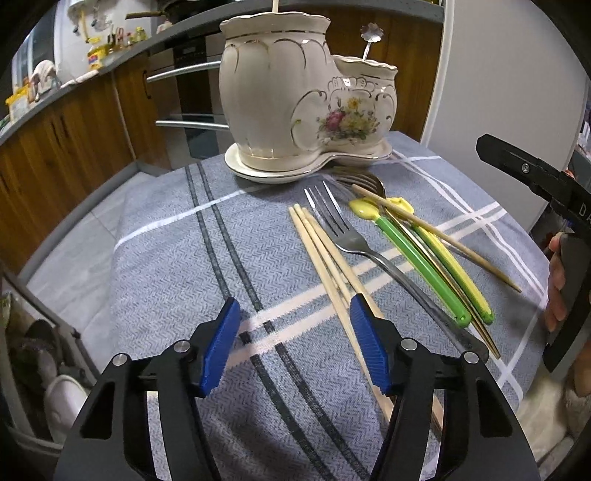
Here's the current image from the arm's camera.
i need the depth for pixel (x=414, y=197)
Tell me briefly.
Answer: 208 mm.
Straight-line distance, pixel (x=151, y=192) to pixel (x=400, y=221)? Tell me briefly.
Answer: About 246 mm apart.
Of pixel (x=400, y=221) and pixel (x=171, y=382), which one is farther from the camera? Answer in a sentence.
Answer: Pixel (x=400, y=221) is deeper.
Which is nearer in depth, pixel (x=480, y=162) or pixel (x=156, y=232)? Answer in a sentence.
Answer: The closer one is pixel (x=156, y=232).
